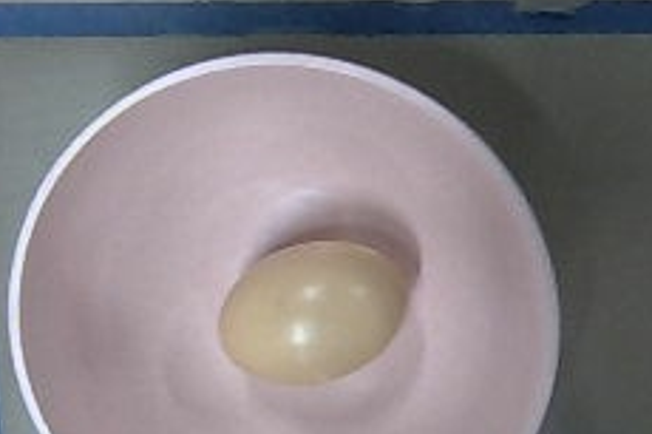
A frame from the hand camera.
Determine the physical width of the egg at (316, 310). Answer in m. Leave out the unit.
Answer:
0.054
